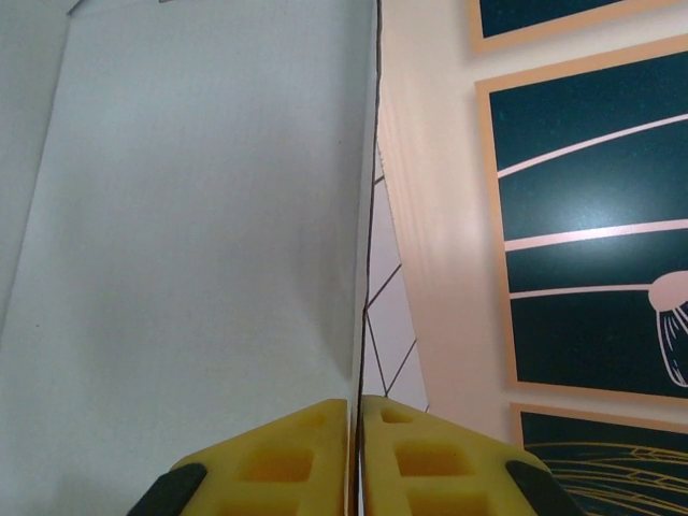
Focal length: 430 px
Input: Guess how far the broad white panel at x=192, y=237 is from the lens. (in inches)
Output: 5.0
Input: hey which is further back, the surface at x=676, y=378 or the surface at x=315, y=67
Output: surface at x=676, y=378
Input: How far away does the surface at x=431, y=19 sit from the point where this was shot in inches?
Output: 14.2
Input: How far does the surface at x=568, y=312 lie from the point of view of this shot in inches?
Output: 16.3
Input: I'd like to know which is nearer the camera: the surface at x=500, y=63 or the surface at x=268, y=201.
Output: surface at x=268, y=201
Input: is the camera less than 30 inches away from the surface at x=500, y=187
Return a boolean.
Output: true
